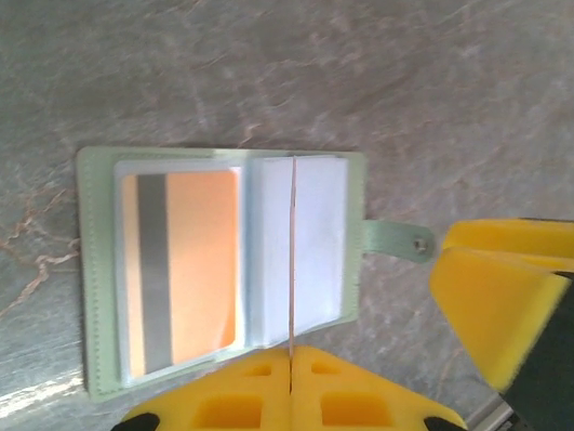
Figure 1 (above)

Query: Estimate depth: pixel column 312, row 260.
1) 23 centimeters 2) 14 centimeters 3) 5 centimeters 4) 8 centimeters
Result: 1
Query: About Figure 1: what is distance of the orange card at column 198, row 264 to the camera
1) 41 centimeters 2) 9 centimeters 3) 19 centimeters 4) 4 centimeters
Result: 3
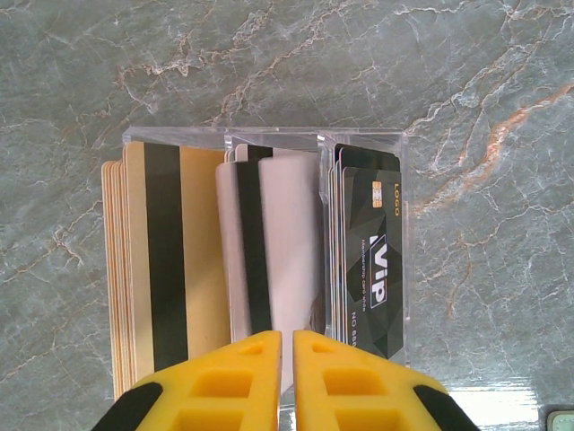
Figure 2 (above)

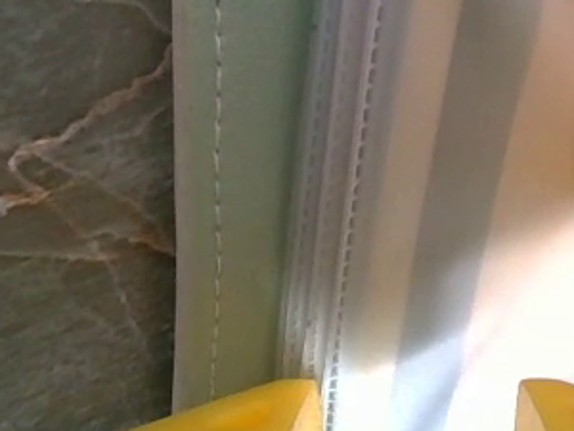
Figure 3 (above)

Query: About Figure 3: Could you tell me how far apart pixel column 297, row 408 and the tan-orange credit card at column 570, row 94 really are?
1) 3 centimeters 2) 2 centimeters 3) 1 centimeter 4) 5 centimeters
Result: 4
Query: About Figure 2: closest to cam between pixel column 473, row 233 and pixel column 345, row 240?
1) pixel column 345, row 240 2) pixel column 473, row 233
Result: 1
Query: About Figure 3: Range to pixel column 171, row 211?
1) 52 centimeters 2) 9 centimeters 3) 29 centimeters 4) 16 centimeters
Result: 2
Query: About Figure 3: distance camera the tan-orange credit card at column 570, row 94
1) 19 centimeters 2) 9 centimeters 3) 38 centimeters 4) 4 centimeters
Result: 2
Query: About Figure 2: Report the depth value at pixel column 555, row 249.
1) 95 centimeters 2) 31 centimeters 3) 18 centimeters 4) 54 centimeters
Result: 3
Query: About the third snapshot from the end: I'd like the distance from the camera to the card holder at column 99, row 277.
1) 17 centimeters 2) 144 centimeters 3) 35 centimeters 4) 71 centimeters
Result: 1
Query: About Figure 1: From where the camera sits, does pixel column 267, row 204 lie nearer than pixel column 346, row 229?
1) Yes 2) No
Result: 1
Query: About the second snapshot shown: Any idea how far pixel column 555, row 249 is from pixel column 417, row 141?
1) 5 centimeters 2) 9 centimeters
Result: 2
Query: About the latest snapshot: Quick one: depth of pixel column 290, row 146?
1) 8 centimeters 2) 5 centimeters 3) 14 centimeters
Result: 1
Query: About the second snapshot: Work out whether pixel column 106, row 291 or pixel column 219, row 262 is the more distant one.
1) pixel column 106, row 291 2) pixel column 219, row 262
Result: 1
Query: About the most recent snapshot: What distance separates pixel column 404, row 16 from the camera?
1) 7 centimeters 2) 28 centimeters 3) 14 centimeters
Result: 1
